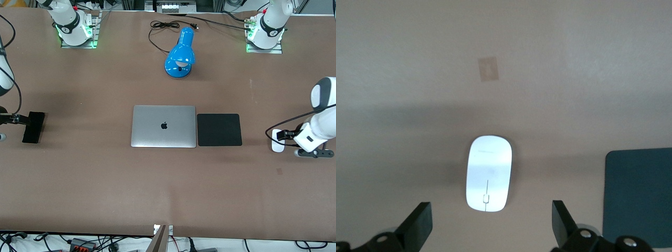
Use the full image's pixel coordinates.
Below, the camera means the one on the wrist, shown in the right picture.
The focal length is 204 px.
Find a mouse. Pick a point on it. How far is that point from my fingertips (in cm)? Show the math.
Where the fingertips would meet: at (493, 205), depth ≈ 16.4 cm
Mouse: at (489, 174), depth ≈ 28.5 cm
Ahead = object depth - fingertip depth = 28.5 - 16.4 = 12.1 cm
Right of the fingertips ≈ -1.3 cm
Down from the fingertips ≈ 0.2 cm
Straight-line distance = √(ahead² + right² + down²) = √(12.1² + (-1.3)² + 0.2²) = 12.2 cm
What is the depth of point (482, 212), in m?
0.305
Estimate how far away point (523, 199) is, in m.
0.301
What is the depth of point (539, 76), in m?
0.264
